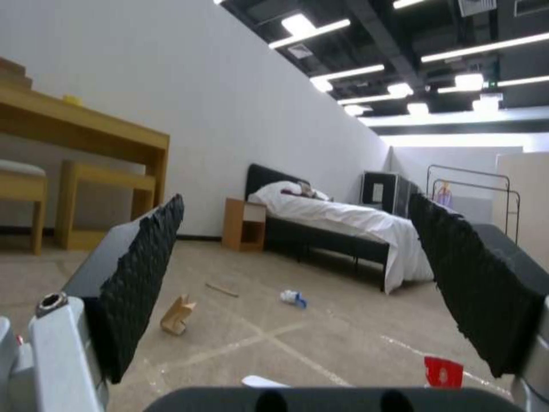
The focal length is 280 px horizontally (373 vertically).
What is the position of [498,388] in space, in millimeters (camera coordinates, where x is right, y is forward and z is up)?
(928, 1154, -577)

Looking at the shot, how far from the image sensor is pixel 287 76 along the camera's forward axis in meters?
4.078

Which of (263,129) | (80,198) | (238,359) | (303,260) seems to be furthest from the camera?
(263,129)

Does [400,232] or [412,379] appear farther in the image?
[400,232]

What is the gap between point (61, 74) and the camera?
217.2 cm

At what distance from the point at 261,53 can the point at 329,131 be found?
177.5 cm

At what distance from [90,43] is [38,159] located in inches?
32.25

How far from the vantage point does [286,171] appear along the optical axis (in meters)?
4.193

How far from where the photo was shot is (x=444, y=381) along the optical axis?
1.021 meters

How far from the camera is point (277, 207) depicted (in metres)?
3.250

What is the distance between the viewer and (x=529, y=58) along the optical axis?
567.0cm

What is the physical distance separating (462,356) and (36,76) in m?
3.090

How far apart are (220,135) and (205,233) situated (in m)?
0.888

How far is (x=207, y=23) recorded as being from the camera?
10.074 feet

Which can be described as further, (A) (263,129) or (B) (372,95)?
(B) (372,95)

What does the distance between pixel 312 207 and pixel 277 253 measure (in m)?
0.680

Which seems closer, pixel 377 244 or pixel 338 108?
pixel 377 244

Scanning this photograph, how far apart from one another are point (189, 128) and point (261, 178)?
3.628 ft

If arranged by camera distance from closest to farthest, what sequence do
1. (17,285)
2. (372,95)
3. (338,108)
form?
1. (17,285)
2. (338,108)
3. (372,95)

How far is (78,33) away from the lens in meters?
2.233

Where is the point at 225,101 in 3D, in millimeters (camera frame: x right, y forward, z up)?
(-601, 3313, 918)

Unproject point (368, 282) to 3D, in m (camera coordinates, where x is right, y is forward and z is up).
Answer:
(0.884, 2.651, -0.564)

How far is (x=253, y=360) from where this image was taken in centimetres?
101.1
